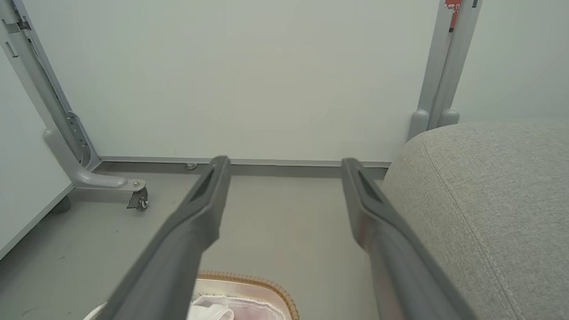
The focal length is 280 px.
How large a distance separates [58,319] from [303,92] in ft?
2.363

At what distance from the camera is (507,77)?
61.5cm

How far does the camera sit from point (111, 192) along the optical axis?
862 mm

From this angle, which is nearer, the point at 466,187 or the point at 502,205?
the point at 502,205

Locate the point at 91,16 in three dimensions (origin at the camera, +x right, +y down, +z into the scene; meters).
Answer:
(-0.462, -0.342, 0.619)

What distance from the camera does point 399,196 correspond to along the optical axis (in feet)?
1.335

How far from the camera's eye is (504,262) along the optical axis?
0.248 meters

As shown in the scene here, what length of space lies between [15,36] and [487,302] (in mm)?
995

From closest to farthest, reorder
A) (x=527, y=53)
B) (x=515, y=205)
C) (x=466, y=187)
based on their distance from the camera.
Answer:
(x=515, y=205) < (x=466, y=187) < (x=527, y=53)

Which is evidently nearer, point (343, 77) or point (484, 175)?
point (484, 175)

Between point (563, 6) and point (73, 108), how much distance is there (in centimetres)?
121.1

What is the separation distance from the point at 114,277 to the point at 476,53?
940 mm

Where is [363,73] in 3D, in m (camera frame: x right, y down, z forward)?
(0.185, -0.201, 0.643)

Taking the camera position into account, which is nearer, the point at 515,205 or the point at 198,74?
the point at 515,205

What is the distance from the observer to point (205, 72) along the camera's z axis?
67.9 centimetres

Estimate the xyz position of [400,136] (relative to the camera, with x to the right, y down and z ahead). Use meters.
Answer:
(0.301, -0.061, 0.729)

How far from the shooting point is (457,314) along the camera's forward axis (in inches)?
2.27

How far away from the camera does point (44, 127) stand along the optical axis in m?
0.667

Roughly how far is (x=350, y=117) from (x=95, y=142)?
775mm

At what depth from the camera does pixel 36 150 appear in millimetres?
653

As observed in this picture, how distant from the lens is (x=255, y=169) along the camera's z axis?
911mm

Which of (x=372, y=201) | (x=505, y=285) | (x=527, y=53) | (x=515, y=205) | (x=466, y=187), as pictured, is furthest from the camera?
(x=527, y=53)

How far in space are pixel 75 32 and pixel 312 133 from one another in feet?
2.142
